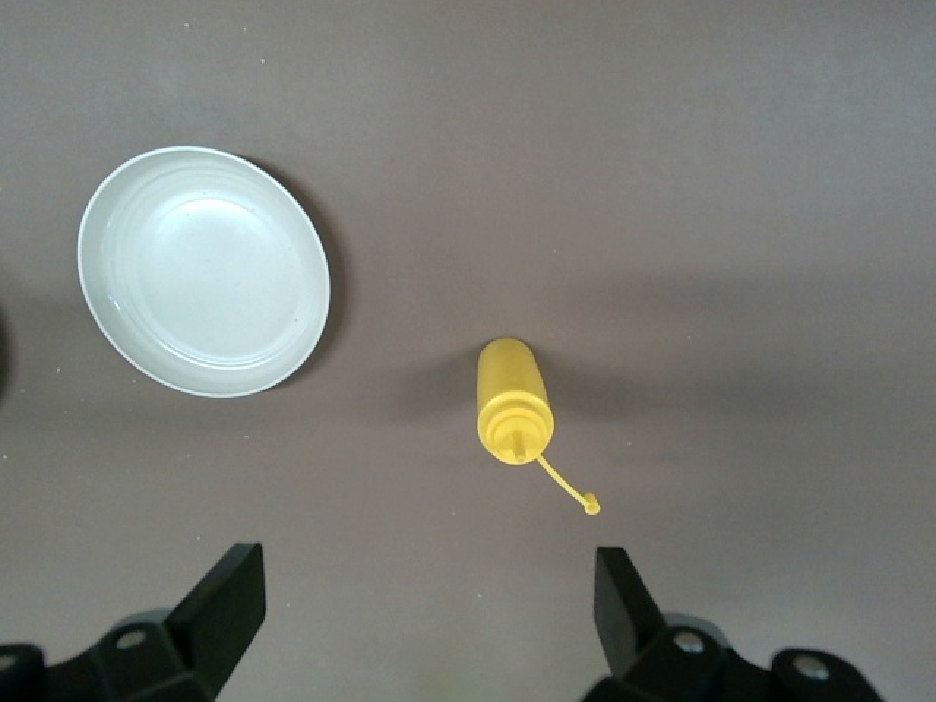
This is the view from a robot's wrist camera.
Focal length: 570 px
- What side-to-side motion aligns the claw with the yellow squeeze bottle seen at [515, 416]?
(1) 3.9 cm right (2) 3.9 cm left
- (1)
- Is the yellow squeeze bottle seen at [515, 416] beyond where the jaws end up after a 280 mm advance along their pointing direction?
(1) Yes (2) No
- (2)
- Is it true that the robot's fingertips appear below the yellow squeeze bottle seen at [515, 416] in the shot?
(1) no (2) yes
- (2)
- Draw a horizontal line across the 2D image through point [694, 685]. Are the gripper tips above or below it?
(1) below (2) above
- (2)
